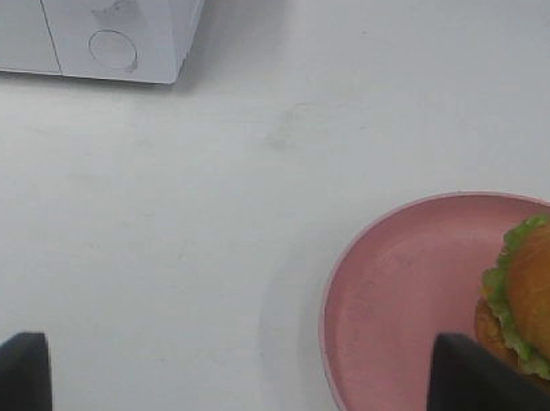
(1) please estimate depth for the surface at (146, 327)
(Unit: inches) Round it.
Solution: 16
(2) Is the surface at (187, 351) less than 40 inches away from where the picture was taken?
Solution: Yep
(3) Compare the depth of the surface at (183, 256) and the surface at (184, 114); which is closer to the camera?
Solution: surface at (183, 256)
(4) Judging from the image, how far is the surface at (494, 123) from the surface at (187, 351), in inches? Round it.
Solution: 12
